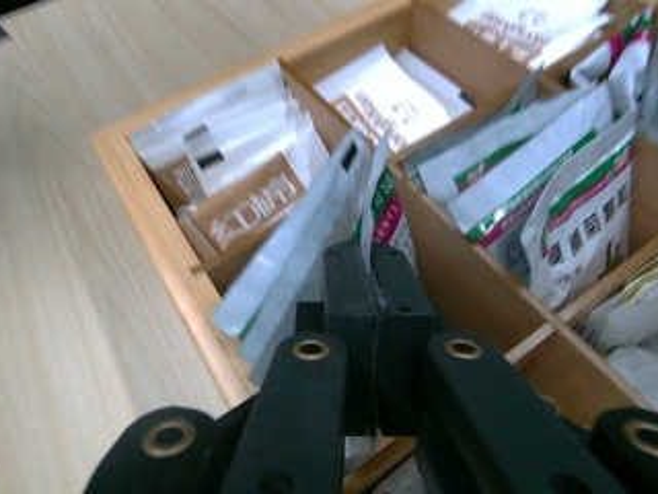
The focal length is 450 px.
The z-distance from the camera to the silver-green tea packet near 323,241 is twelve centimetres.
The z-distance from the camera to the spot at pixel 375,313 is eight centimetres.
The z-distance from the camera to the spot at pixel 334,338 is seven centimetres.
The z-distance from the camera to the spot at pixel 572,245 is fourteen centimetres.
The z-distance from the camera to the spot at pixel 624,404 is eleven centimetres.
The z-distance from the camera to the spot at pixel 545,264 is thirteen centimetres.
